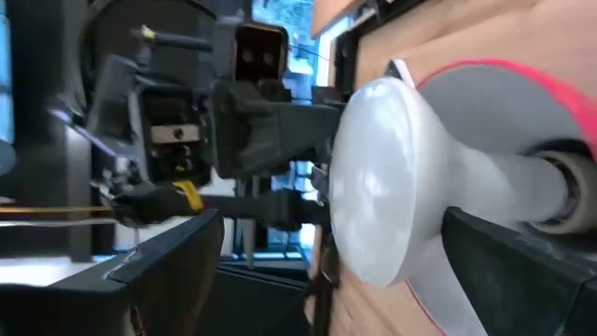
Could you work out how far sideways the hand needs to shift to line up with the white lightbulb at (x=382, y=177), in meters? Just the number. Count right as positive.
+0.017
